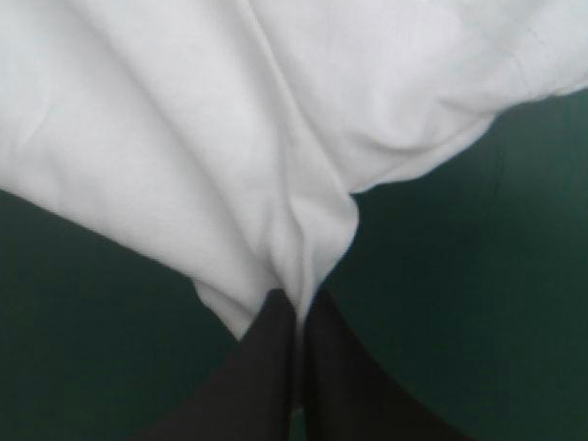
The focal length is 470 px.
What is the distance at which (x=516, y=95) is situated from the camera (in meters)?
0.13

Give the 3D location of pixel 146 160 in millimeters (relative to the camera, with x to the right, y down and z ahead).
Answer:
(-44, -18, 142)

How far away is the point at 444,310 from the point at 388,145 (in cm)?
6.0

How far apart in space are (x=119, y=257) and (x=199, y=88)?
0.07 m

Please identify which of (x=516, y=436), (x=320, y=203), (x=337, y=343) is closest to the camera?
(x=337, y=343)

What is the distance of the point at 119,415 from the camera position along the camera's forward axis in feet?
0.65

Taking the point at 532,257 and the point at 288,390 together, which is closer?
the point at 288,390

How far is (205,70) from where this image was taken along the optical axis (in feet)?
0.44

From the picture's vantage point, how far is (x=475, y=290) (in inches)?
6.07

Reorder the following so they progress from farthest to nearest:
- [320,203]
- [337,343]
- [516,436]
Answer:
[516,436], [320,203], [337,343]

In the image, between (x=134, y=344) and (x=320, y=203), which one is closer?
(x=320, y=203)

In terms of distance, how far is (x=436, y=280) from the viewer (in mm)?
155

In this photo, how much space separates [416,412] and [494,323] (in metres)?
0.10

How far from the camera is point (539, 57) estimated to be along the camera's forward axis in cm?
12.5

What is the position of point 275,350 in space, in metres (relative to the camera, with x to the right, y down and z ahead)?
(-0.003, 0.024, 0.090)

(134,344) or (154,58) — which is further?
(134,344)

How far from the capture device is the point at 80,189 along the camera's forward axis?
145mm

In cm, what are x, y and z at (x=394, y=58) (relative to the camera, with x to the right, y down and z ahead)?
(2.8, -4.6, 13.2)

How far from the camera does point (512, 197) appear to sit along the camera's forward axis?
5.59 inches

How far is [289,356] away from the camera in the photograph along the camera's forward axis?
99 mm

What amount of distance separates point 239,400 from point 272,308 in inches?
1.34

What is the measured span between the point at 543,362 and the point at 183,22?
0.15 meters

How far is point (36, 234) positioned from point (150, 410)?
82 millimetres
